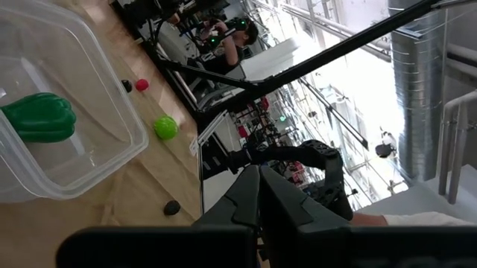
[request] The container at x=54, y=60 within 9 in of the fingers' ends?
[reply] No
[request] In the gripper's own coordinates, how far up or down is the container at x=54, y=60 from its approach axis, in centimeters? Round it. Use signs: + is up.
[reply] 4
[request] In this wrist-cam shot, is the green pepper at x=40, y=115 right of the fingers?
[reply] No
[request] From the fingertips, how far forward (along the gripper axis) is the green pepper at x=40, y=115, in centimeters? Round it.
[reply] 10
